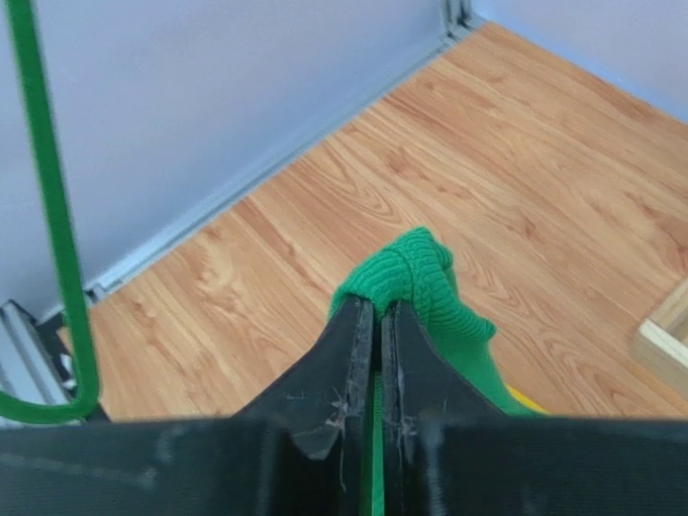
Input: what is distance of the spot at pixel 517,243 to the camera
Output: About 70.4 centimetres.
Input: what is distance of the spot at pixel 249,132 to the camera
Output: About 88.0 centimetres.
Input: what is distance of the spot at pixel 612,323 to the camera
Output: About 63.1 centimetres.
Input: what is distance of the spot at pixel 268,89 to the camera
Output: About 85.3 centimetres.
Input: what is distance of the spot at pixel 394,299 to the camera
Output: About 13.7 centimetres.
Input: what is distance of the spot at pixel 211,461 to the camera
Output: About 3.4 centimetres.
